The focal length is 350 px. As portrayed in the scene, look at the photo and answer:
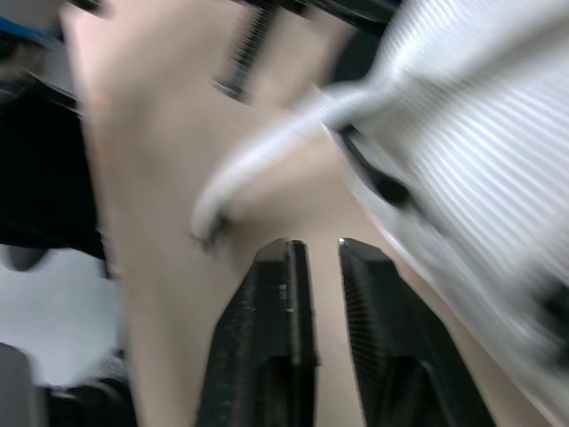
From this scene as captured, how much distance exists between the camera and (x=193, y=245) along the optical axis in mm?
181

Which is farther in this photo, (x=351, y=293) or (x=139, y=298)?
(x=139, y=298)

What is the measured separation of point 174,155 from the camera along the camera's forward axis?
0.679 feet

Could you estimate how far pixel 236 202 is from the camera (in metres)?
0.17

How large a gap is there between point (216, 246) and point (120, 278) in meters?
0.07

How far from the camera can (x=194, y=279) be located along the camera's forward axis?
175 mm

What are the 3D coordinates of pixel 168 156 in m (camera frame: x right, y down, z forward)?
(-0.071, -0.036, 0.210)

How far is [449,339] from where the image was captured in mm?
64

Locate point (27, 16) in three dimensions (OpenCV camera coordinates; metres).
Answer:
(-0.133, -0.103, 0.179)

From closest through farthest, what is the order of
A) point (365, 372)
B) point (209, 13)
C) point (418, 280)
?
1. point (365, 372)
2. point (418, 280)
3. point (209, 13)

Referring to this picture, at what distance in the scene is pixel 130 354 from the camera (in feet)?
0.61

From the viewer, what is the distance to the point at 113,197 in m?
0.23

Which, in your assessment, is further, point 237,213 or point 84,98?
point 84,98

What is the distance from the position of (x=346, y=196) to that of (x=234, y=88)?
7.1 cm

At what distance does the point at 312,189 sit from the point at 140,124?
0.14 meters

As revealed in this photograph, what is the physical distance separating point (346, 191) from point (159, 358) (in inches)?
4.84

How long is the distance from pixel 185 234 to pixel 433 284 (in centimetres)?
12.6

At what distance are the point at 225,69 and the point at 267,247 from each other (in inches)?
5.97

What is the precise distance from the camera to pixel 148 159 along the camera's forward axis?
8.66 inches

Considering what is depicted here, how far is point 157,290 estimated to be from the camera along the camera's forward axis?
0.19m

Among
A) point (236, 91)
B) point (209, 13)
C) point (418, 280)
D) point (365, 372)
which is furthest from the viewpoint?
point (209, 13)

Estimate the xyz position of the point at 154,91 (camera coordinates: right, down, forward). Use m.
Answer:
(-0.089, -0.084, 0.235)

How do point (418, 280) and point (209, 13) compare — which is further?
point (209, 13)
